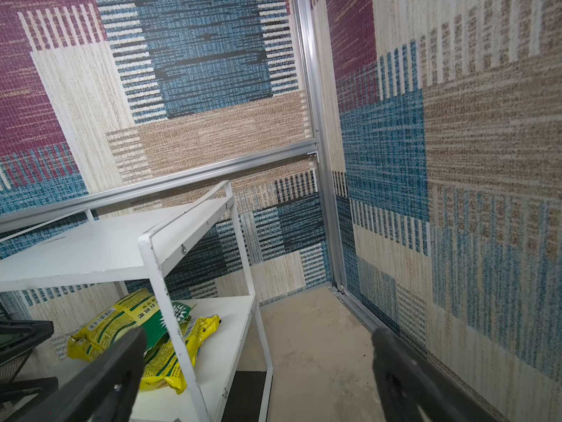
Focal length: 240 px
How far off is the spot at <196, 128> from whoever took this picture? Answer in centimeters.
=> 54.5 cm
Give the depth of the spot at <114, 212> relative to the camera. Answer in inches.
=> 20.7 in
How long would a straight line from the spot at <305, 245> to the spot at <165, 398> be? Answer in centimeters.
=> 50.5 cm
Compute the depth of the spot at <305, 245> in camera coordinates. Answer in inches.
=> 28.2 in
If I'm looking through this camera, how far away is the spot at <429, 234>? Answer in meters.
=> 0.416 m
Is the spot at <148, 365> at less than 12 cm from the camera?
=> no
